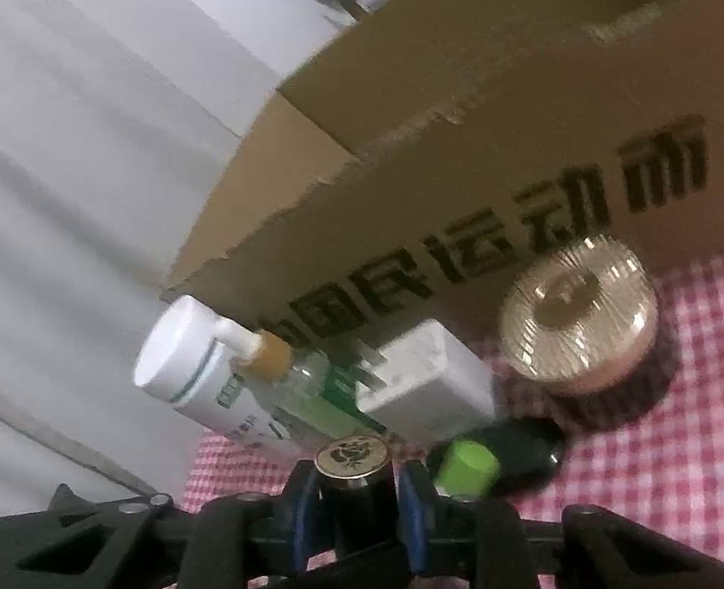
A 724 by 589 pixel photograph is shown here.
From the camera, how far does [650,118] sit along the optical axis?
0.143 meters

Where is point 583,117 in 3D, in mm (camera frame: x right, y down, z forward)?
(67, -55, 148)

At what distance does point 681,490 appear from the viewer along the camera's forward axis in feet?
0.468

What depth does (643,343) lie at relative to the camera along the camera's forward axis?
0.494ft

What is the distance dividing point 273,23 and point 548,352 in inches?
62.74

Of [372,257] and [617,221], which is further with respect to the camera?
[372,257]

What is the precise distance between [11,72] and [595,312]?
147.4cm

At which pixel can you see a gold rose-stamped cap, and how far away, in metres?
(353,455), 0.120 metres

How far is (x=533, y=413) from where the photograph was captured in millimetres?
207

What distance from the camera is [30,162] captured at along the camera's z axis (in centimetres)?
111.5

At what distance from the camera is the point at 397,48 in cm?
35.7

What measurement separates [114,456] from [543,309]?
3.883 feet

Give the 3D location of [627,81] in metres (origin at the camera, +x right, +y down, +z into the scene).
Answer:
(0.076, -0.063, 0.135)

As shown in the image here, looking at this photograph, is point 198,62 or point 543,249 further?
point 198,62

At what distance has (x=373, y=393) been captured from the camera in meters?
0.211

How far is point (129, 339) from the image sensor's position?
1234 mm

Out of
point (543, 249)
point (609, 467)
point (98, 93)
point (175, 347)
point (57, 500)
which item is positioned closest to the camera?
point (609, 467)

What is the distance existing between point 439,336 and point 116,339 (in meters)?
1.186
